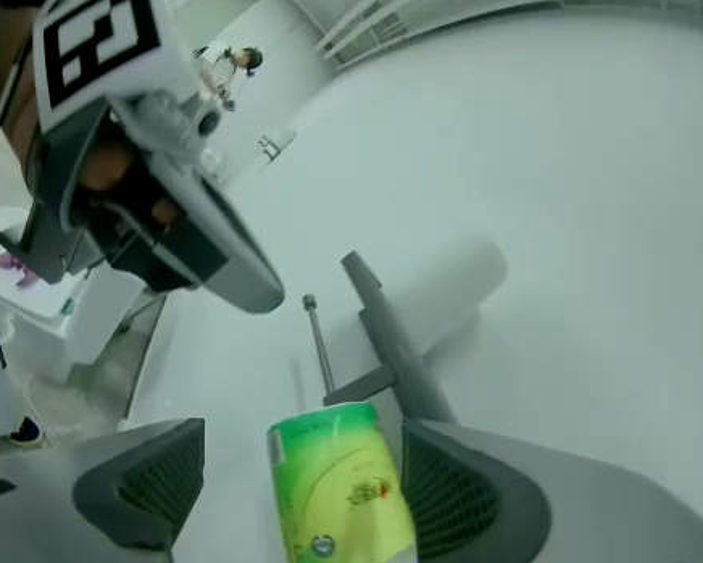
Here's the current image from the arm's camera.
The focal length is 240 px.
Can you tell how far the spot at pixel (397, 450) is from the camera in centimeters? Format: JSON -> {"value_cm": 21.2}
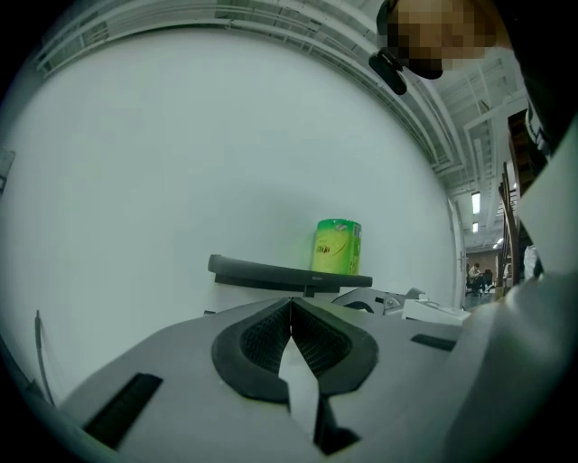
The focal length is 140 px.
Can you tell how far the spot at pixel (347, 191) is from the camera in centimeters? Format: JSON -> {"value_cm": 37.8}
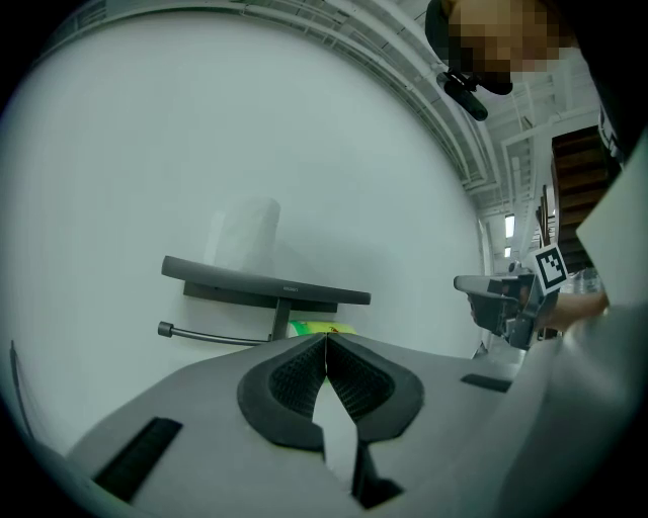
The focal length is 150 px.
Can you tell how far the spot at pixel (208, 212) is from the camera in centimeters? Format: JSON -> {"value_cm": 21.2}
